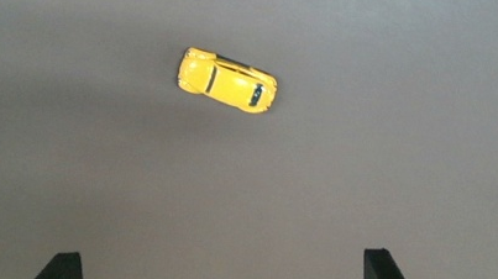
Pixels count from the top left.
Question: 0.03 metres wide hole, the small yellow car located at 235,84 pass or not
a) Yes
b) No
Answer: b

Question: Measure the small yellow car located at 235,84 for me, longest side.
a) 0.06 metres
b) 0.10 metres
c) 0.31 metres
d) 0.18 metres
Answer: b

